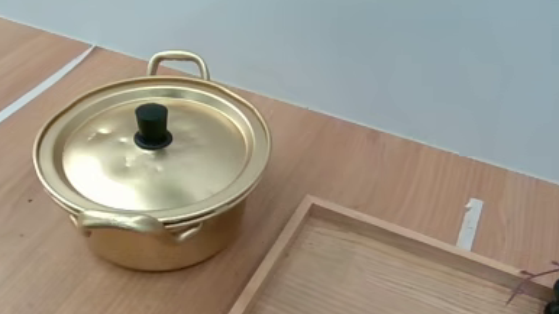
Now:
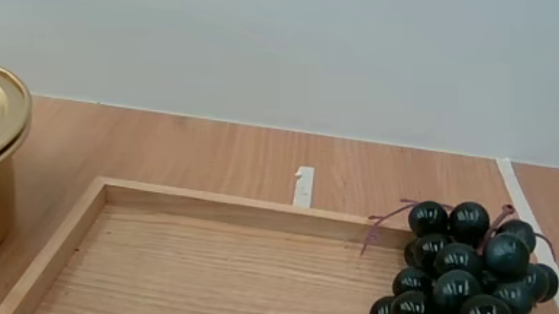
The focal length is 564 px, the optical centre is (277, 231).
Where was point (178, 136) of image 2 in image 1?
[370, 152]
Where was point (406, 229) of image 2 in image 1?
[551, 289]
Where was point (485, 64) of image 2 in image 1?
out of view
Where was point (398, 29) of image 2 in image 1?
out of view
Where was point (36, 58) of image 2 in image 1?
[264, 66]
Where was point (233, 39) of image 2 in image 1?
[433, 77]
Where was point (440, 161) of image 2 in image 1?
out of view
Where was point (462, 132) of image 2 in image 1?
out of view
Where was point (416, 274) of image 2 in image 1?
out of view
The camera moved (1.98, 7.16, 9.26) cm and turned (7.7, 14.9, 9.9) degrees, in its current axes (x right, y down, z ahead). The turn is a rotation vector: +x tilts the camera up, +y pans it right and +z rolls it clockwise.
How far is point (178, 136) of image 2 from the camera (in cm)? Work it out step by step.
Same point in image 1: (370, 152)
Lens distortion: small
With the camera's turn undone = (370, 152) rotated by (-7.7, -14.9, -9.9) degrees = (214, 227)
Shift in y = 227 - 136 = 91 px
Pixels from centre = 227 - 231 = -4 px
Depth = (focal length * move down - pixels from centre * move ahead) / shift = (564 * 7.16 - (-4) * 9.26) / 91 = (4038.24 - (-37.04)) / 91 = 4075.28 / 91 = 44.8 cm
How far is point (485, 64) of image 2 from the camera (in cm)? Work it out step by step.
Same point in image 1: out of view, so can't triangulate
Estimated depth: about 43.1 cm
